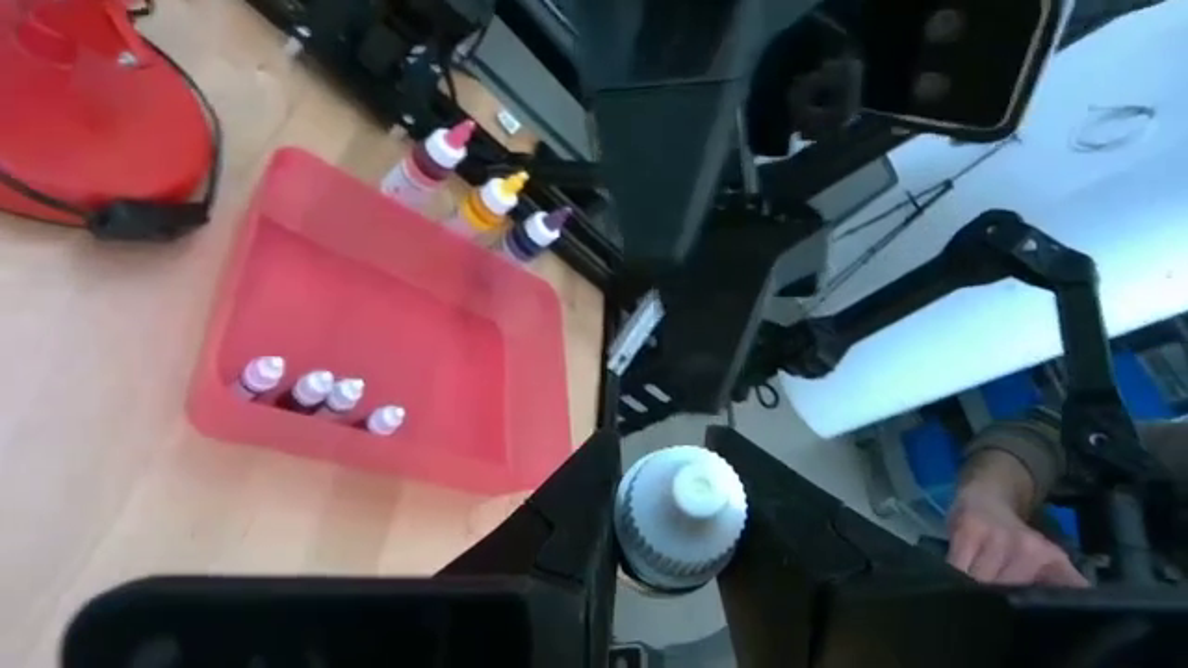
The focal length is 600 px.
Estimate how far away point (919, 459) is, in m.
2.50
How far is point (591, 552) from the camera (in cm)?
6.2
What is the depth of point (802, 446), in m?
2.93
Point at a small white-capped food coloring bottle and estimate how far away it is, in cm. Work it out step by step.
Location: (678, 524)
Edges: (681, 446), (681, 590)
Size in the image = 590 - 446 = 144 px
Real size: about 1.9 cm
Depth = focal length * real size / size in the image = 600 * 1.9 / 144 = 7.9 cm
